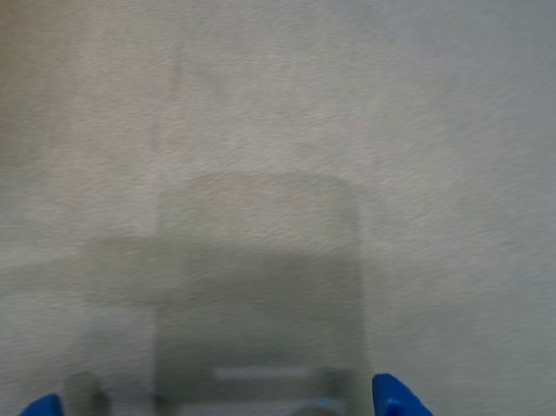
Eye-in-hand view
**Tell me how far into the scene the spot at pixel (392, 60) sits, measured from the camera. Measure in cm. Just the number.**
11.8

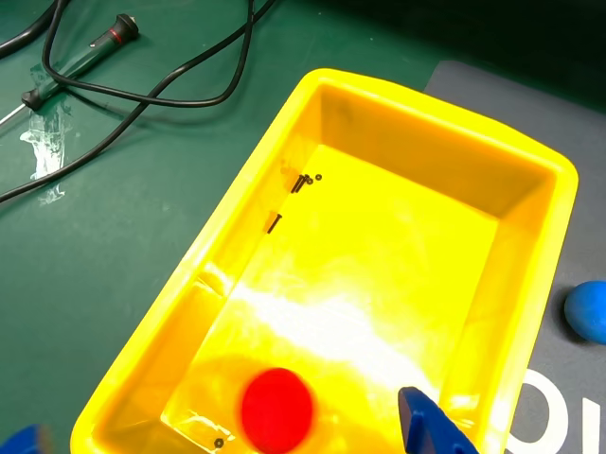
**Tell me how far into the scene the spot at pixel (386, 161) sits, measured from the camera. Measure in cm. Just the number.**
23.0

